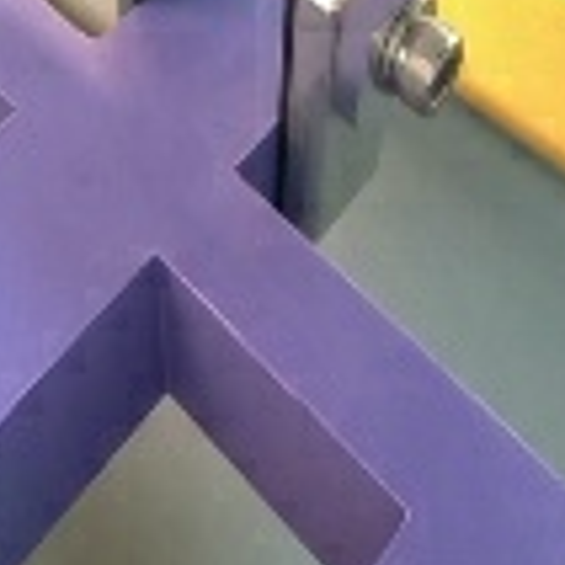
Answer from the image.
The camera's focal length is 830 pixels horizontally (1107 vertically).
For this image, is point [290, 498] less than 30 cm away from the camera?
Yes.
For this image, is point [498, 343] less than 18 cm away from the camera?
No.
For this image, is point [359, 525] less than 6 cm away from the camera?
No.
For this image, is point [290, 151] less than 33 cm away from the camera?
Yes.
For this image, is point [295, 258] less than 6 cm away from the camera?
No.
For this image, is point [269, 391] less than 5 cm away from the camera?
No.
